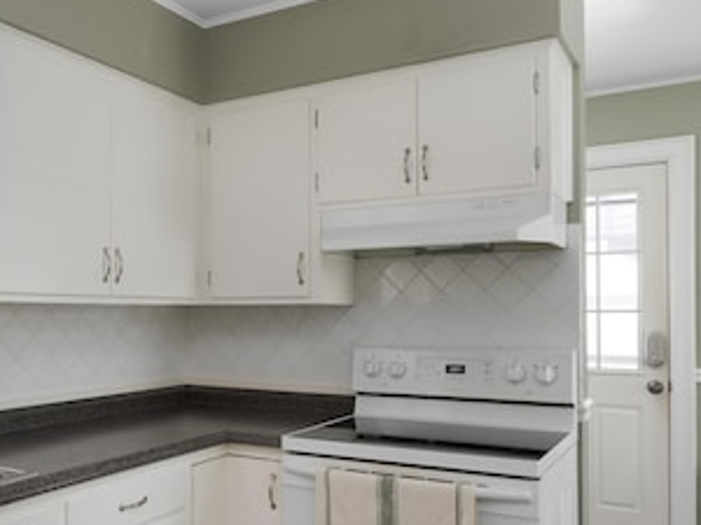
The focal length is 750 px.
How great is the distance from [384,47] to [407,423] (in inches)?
51.6

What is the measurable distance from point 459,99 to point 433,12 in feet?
1.08

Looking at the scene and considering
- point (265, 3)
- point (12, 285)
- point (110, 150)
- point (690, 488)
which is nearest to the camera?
point (12, 285)

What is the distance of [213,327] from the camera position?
3270 mm

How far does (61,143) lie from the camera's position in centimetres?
231

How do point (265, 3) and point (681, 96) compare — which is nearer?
point (265, 3)

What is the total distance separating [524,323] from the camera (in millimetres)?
2747

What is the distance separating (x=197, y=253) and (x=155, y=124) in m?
0.53

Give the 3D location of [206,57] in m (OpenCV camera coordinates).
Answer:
(-0.60, -0.84, 3.11)

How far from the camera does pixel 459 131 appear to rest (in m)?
2.61

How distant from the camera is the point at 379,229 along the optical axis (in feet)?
8.31

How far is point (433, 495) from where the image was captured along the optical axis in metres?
2.06

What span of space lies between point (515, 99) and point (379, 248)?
0.62 meters

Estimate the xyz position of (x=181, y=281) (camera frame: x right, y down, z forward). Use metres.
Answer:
(-0.66, 0.07, 2.86)

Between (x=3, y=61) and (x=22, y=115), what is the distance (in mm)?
158

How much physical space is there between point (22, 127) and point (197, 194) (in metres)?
0.94

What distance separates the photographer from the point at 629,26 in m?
3.42

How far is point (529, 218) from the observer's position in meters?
2.33

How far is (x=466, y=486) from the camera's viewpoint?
2.05m

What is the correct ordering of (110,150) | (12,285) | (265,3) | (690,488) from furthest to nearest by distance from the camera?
(690,488) > (265,3) > (110,150) > (12,285)

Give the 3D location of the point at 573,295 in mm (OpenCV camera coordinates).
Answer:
(724, 118, 2680)

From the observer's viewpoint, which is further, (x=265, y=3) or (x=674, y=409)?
(x=674, y=409)

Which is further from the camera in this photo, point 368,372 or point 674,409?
point 674,409
